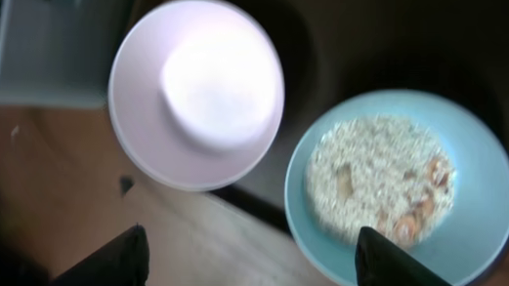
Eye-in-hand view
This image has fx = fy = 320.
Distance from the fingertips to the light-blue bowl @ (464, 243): six inches.
